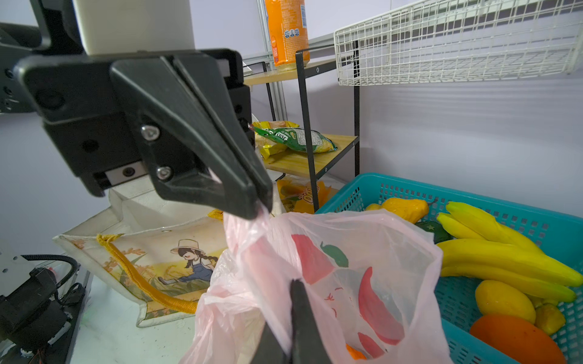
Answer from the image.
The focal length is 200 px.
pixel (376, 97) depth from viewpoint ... 51.0 centimetres
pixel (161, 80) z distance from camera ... 8.5 centimetres
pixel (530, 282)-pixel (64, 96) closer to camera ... Pixel (64, 96)
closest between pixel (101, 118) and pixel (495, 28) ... Pixel (101, 118)
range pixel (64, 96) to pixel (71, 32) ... 4.4 centimetres
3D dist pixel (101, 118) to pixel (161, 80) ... 3.8 centimetres
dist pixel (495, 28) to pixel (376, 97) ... 23.1 centimetres
